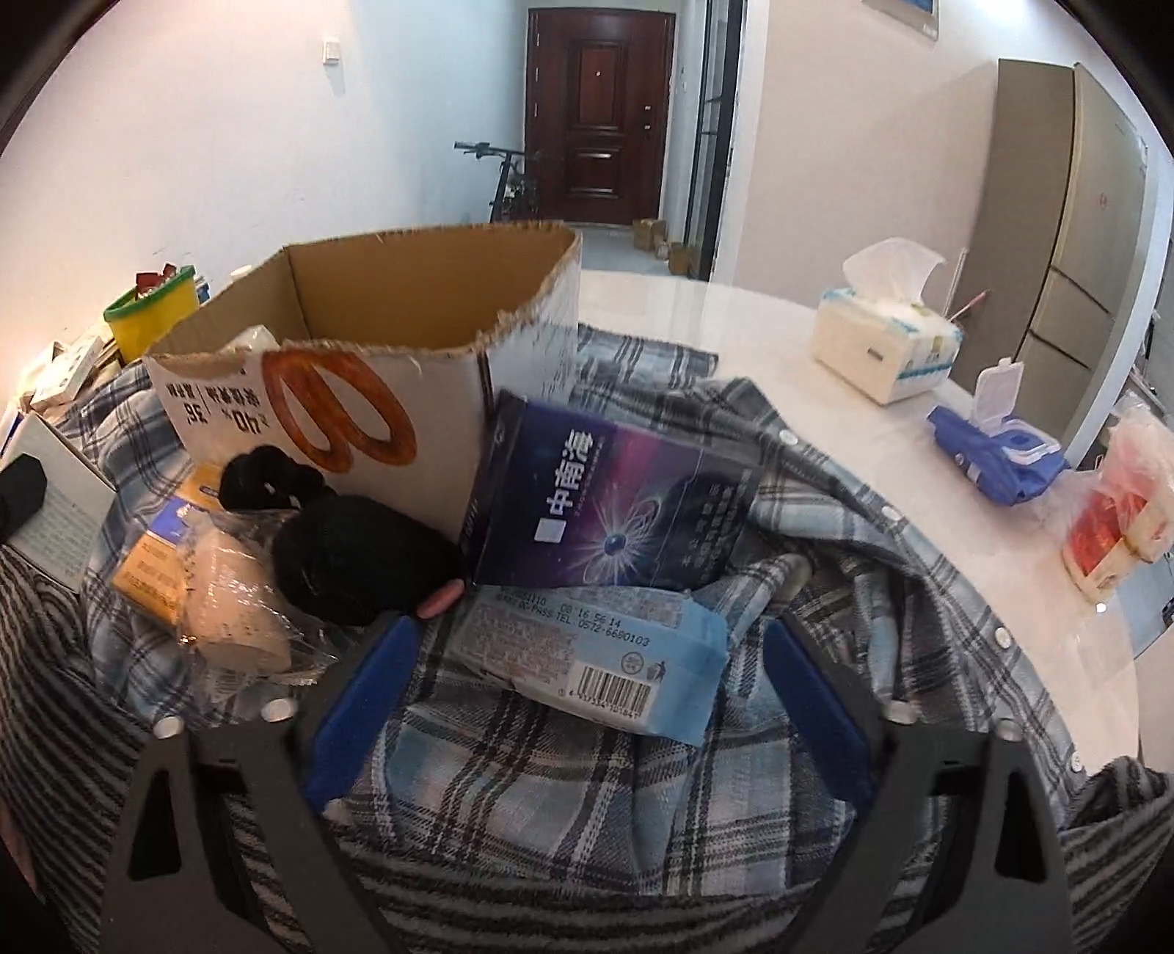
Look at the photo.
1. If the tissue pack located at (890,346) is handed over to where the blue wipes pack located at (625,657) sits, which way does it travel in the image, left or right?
Left.
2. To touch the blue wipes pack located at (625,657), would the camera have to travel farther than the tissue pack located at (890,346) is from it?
No.
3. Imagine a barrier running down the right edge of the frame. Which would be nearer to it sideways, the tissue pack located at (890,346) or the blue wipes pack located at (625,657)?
The tissue pack.
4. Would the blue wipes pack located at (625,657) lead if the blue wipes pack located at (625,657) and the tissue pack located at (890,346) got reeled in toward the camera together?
Yes.
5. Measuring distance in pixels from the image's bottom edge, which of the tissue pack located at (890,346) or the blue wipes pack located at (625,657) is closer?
The blue wipes pack.
